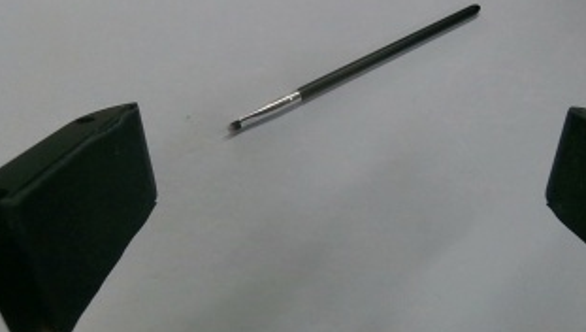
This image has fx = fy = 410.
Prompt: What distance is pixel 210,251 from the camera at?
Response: Approximately 16.0 centimetres.

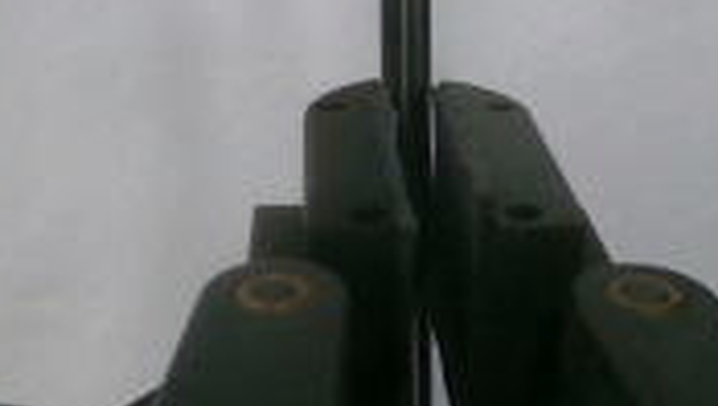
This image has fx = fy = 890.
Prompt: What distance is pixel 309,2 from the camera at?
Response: Approximately 14.0 centimetres.

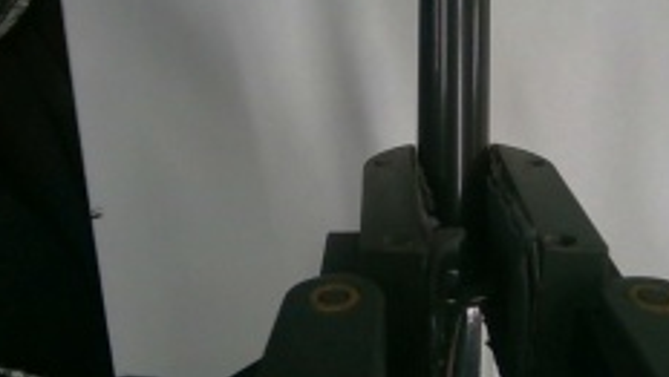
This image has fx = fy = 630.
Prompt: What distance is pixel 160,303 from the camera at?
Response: Approximately 18.9 centimetres.

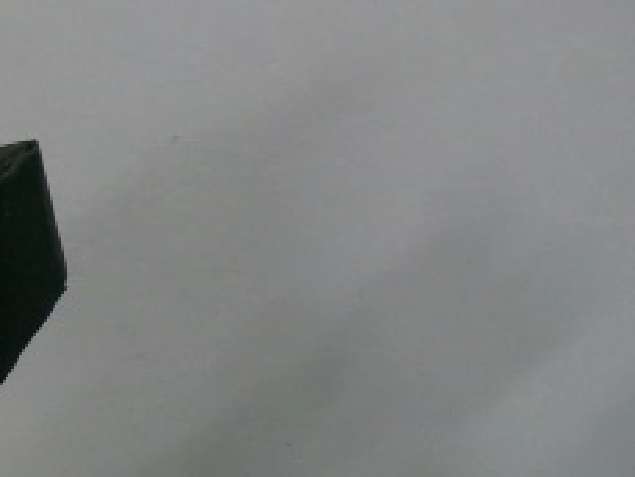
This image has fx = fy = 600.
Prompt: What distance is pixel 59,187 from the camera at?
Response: Approximately 18.3 centimetres.

